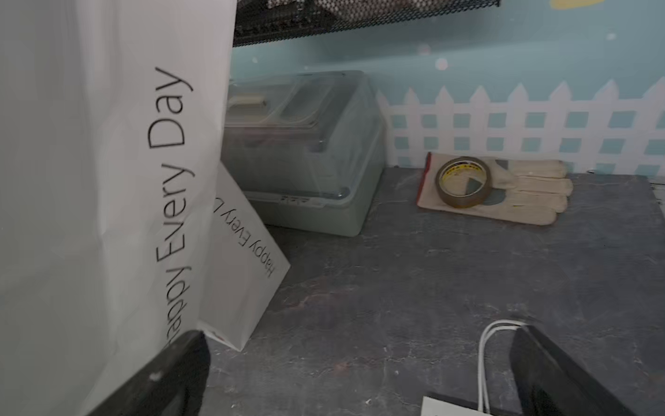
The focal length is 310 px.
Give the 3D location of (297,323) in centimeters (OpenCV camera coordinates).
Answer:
(-5.1, 16.3, 50.5)

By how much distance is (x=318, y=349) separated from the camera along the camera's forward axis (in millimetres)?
470

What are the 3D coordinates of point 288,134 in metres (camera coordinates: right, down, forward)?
(-0.064, -0.104, 0.469)

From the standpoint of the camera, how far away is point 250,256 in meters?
0.48

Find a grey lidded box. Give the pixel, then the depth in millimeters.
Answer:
[303, 149], 464 millimeters

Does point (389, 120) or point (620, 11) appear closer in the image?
point (620, 11)

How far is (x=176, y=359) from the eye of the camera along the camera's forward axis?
87 millimetres

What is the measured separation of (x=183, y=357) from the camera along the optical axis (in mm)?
90

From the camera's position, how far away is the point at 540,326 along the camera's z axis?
0.40 metres

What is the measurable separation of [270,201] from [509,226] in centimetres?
40.3

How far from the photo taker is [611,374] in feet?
1.14

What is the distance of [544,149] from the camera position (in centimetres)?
53.8

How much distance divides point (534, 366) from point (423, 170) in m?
0.58

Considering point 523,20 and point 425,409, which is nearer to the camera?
point 425,409

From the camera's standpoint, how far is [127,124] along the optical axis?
162 mm

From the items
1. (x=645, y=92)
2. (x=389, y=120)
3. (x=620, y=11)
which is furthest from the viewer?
(x=389, y=120)

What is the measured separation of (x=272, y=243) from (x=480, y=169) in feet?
1.29

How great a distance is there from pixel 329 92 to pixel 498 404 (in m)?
0.45
